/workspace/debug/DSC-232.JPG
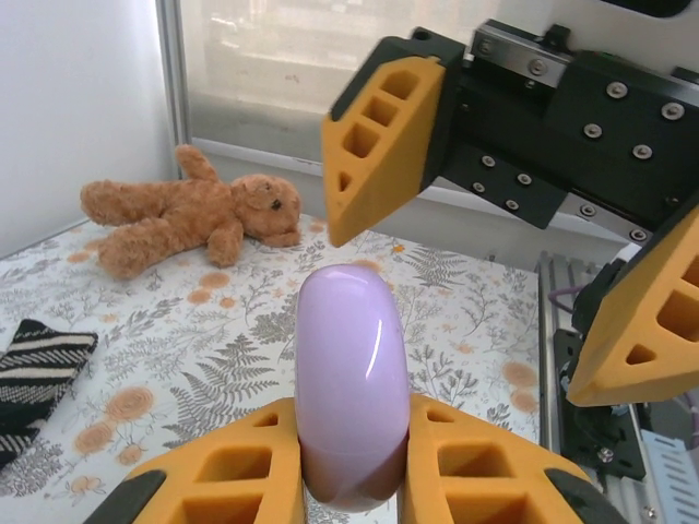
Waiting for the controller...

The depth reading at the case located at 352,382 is 7.0 centimeters.
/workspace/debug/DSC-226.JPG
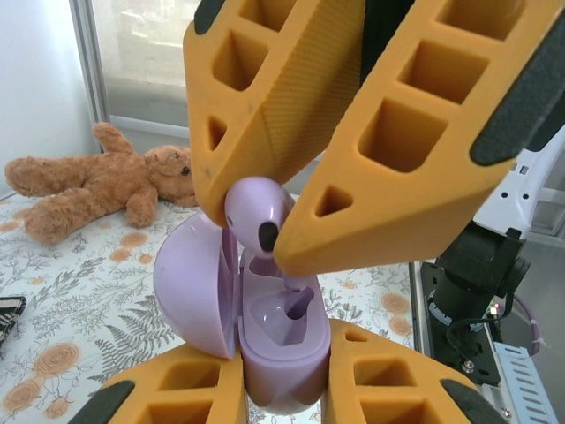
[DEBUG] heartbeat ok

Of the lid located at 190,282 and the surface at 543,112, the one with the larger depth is the lid located at 190,282.
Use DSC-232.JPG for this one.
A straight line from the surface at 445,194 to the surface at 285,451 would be 77.4 centimeters long.
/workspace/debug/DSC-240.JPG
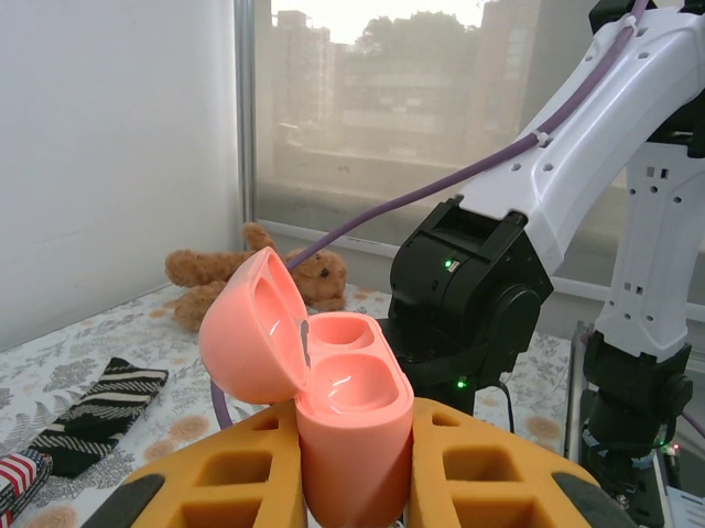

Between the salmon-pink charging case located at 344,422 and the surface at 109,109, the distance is 82.1 centimeters.
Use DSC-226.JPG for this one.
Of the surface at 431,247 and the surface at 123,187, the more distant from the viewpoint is the surface at 123,187.
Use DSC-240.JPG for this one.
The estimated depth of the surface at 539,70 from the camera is 74.0 centimeters.
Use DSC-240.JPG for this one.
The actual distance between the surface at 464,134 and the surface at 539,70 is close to 16.2 centimeters.
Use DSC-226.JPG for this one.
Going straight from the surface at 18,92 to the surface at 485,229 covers 81.6 centimeters.
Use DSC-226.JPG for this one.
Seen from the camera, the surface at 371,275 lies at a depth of 52.4 centimeters.
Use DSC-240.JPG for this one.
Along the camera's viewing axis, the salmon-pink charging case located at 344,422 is 6.8 centimeters out.
